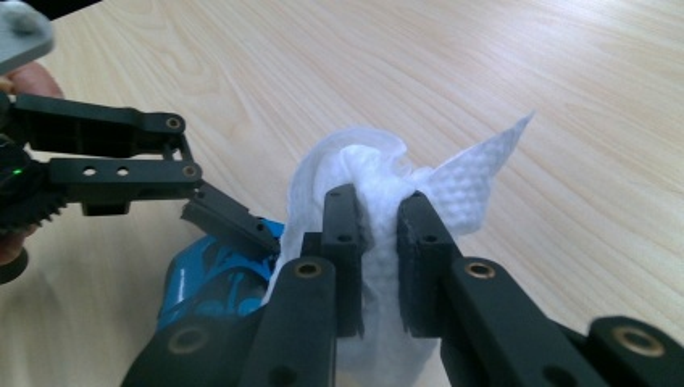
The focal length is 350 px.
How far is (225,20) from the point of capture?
327 mm

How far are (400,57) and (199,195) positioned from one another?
0.191 meters

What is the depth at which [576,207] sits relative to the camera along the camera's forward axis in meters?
0.180

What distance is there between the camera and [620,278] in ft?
0.518

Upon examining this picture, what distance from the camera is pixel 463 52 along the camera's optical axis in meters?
0.260

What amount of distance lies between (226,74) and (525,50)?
22.7cm

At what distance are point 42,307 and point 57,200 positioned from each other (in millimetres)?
105

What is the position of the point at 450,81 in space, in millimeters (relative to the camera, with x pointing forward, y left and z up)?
(244, -76, 78)

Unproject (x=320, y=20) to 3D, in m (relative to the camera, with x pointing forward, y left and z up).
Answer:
(0.308, 0.019, 0.152)

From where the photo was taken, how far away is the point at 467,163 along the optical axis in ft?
0.291

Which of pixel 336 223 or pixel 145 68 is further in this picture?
pixel 145 68

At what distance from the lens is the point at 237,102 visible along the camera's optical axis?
0.846ft

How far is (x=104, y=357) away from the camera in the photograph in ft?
0.542

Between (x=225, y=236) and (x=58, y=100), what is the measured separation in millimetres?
77

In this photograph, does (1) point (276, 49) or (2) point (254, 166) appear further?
(1) point (276, 49)

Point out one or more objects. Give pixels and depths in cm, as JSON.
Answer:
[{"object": "white wipe", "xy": [379, 200], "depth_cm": 8.3}]

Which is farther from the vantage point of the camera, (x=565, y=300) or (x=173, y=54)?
(x=173, y=54)

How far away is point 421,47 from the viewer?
0.269 m
